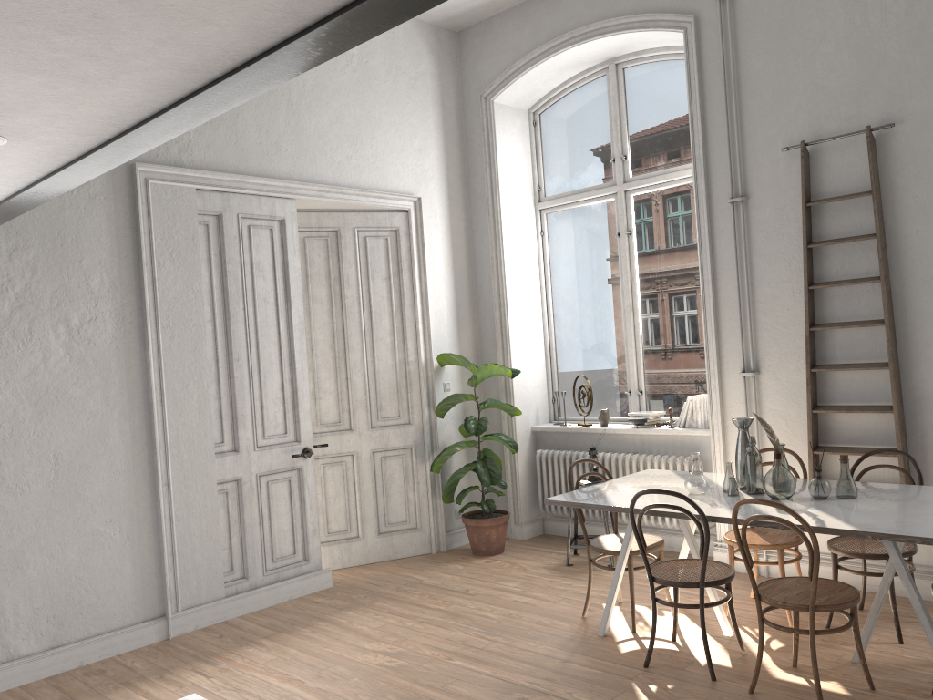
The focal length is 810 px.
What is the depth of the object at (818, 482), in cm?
403.9
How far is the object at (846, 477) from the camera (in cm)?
402.4
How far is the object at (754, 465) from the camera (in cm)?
428.3
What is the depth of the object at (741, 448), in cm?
443.1
